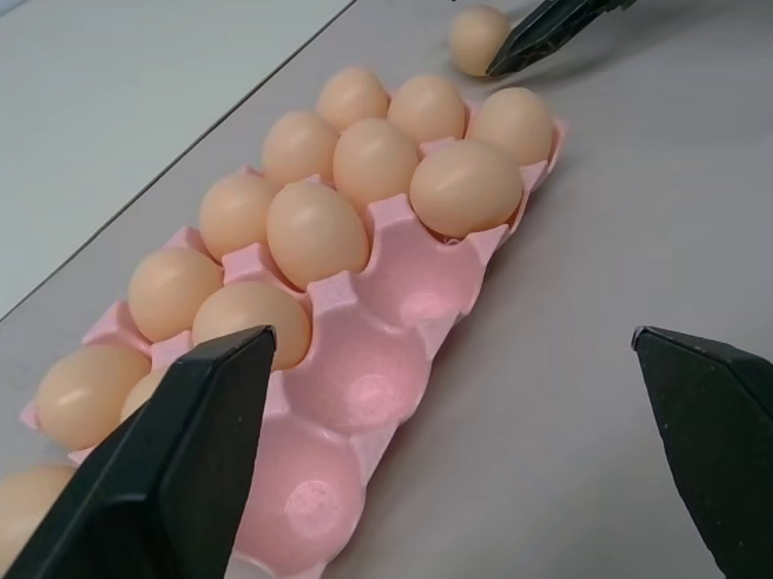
**open gripper how much for the egg at pixel <466, 187>?**
4.4 centimetres.

**Let me know the depth of the egg at pixel <466, 187>.**
20.4 centimetres.

